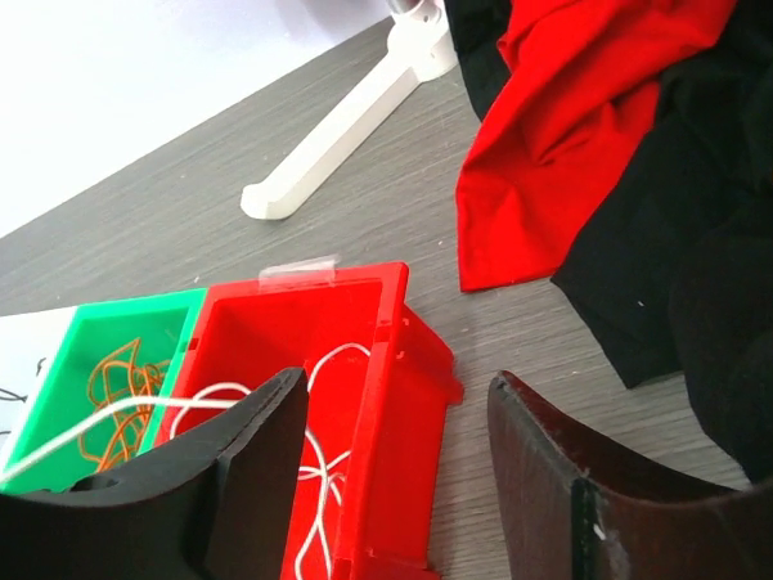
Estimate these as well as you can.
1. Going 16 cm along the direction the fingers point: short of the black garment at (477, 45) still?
Yes.
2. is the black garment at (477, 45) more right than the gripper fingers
Yes.
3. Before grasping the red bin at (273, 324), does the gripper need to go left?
Yes.
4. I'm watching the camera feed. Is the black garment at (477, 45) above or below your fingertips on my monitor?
Above.
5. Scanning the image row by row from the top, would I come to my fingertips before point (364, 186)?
No.
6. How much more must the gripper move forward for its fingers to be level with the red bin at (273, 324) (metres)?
0.105
